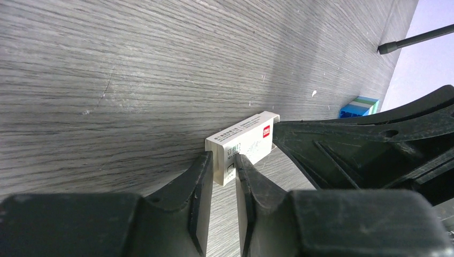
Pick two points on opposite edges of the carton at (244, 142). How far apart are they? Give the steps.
True span ~ 3.2 cm
Endpoints: (235, 124), (254, 163)
Span in pixels = sqrt((254 - 235)**2 + (163 - 124)**2) = 43 px
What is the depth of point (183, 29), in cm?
11.2
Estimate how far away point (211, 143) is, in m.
0.14
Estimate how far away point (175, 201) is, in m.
0.07
